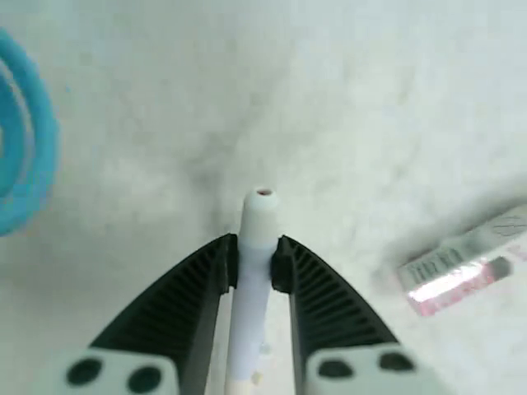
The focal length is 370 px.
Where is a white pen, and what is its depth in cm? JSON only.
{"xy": [249, 313], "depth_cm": 14.2}
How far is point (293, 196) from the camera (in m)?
0.153
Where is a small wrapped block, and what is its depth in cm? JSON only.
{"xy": [456, 267], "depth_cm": 14.9}
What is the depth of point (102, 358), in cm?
7.5
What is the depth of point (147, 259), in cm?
16.6
